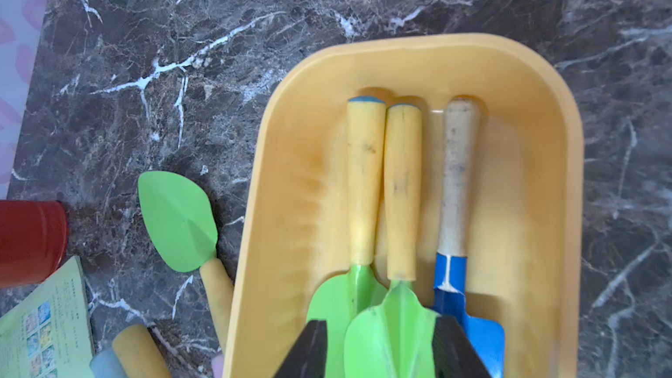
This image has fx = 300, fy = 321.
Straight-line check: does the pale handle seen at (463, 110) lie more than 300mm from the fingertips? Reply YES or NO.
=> NO
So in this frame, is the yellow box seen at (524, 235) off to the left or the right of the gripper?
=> right
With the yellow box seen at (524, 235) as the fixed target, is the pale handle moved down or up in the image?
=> down
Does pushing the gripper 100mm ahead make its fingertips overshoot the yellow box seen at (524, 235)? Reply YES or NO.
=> YES
